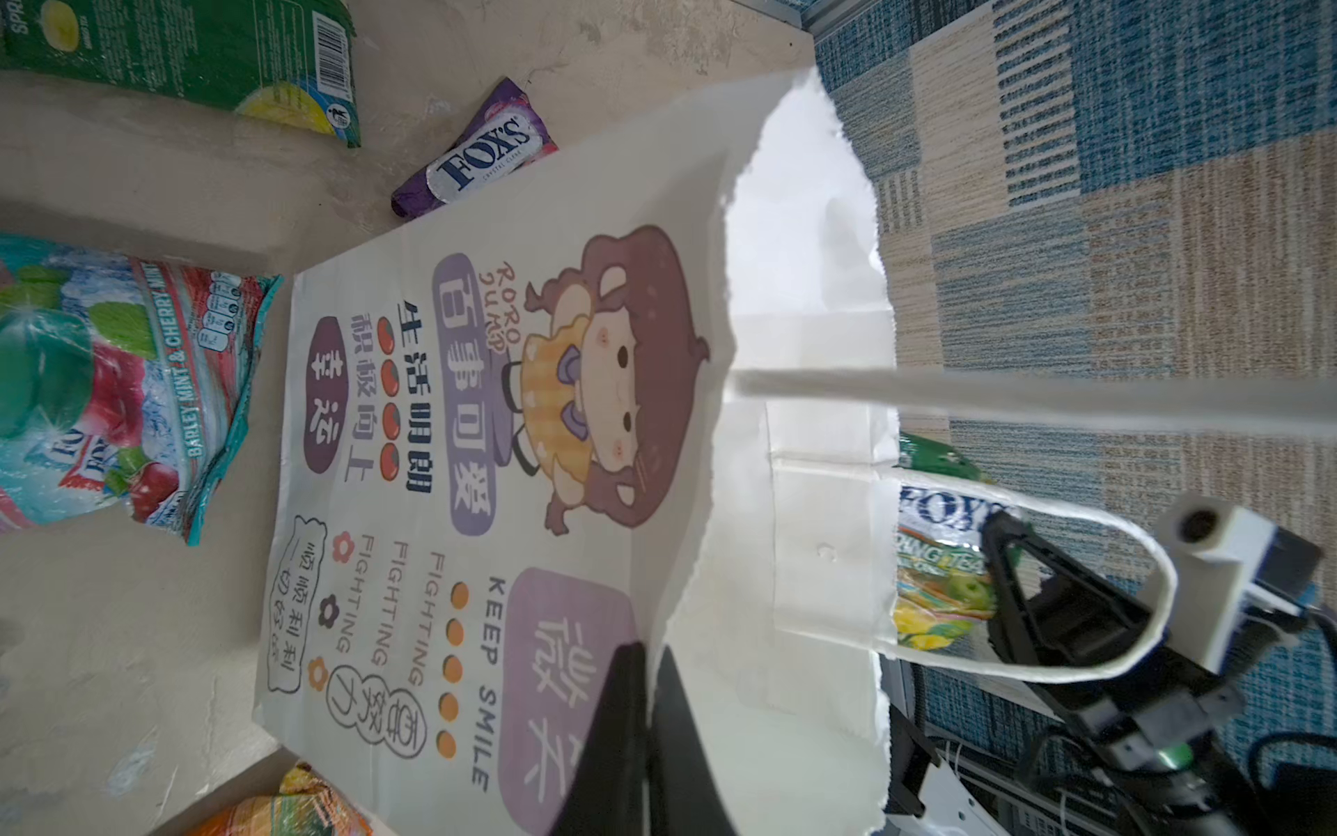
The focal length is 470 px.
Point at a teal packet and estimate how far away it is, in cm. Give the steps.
Pixel: (127, 338)
Opposite edges: (101, 507), (140, 259)
Apparent size = sqrt((140 - 101)^2 + (507 - 259)^2) = 251 px
Physical size: about 10.7 cm
Depth = focal length * physical size / apparent size = 470 * 10.7 / 251 = 20.0 cm
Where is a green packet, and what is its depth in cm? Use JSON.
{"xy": [253, 59], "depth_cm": 24.1}
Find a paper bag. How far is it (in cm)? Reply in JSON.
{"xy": [512, 433], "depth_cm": 12.9}
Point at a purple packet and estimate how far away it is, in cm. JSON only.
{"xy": [503, 141], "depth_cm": 32.7}
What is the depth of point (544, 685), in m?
0.111
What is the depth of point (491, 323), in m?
0.136
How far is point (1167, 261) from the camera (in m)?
0.452
